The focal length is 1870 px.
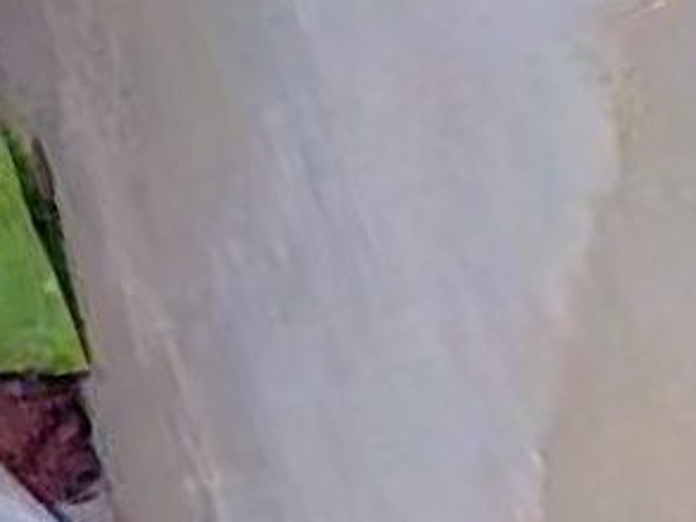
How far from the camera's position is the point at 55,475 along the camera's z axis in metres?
1.750

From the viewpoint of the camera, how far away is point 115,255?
66.34 inches

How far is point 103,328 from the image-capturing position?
1694 mm

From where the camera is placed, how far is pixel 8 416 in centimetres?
177.0

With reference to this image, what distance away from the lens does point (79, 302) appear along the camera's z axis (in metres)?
1.719

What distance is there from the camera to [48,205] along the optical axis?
166.5 cm

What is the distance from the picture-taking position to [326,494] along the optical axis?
155.8 cm
